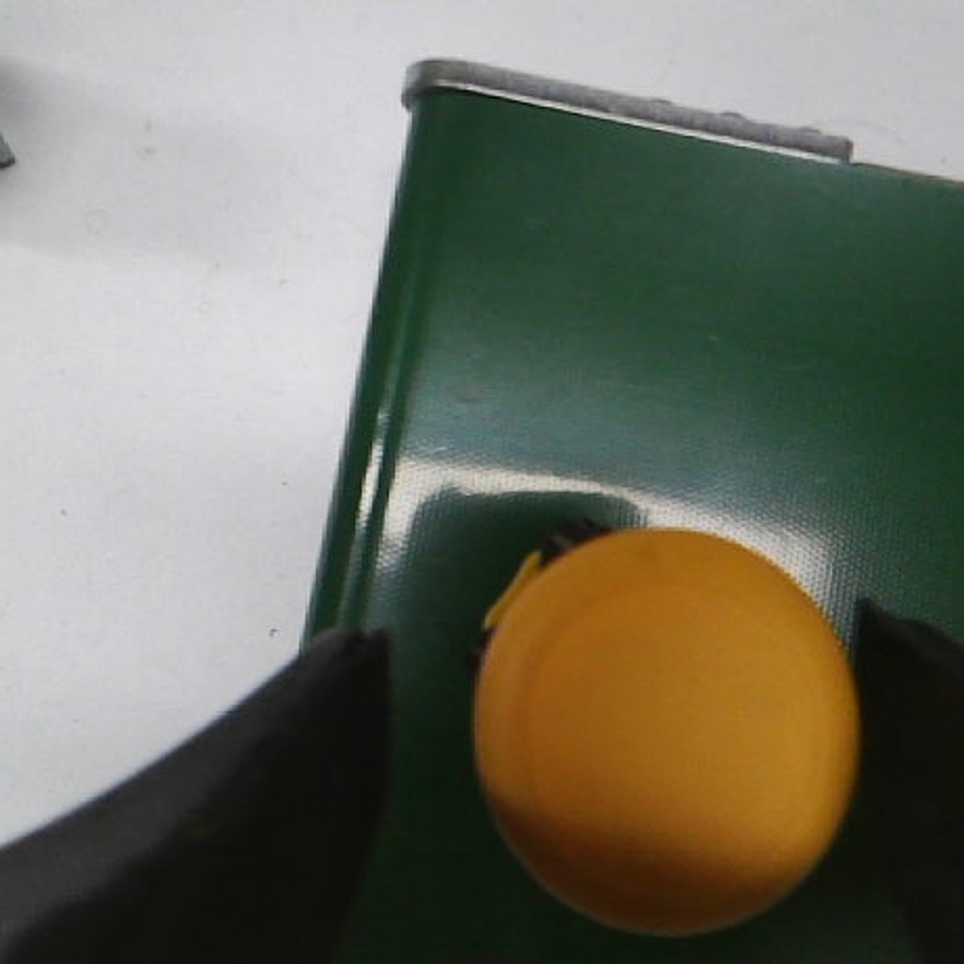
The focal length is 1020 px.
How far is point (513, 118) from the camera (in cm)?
18.0
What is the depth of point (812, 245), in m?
0.183
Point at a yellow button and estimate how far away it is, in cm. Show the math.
Location: (666, 712)
Opposite edges: (667, 530), (667, 933)
Span in the image = 933 − 530 = 403 px
Actual span ≈ 4.2 cm
Distance = focal length × actual span ÷ span in the image = 1020 × 4.2 ÷ 403 = 10.6 cm
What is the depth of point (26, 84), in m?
0.246
